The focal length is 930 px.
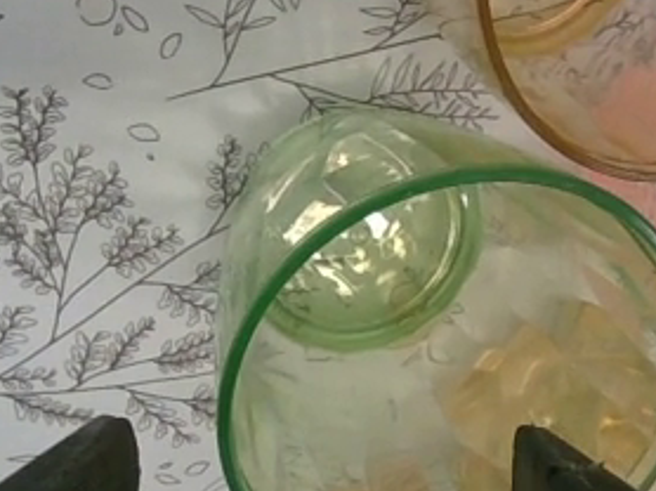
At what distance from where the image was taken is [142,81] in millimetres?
214

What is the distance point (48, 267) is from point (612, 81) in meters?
0.145

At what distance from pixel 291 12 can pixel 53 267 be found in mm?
83

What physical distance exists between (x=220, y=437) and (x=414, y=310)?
3.80 inches

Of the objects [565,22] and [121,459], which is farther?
[565,22]

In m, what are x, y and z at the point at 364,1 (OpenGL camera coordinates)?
(0.008, 0.056, -0.217)

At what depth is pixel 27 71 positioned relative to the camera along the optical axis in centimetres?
20.8

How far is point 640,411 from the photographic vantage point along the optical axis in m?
0.164

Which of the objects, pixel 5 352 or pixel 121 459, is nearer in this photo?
pixel 121 459

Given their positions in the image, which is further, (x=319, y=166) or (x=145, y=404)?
(x=145, y=404)

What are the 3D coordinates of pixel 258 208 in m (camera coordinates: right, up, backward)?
(-0.016, 0.008, -0.217)

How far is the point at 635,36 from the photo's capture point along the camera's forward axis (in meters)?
0.232

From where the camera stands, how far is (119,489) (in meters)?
0.135

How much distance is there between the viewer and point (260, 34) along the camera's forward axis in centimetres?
21.5

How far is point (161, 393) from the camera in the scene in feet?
0.796

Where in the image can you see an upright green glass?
(454,383)

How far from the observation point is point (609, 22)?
0.230m

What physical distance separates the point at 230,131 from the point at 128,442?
98 millimetres
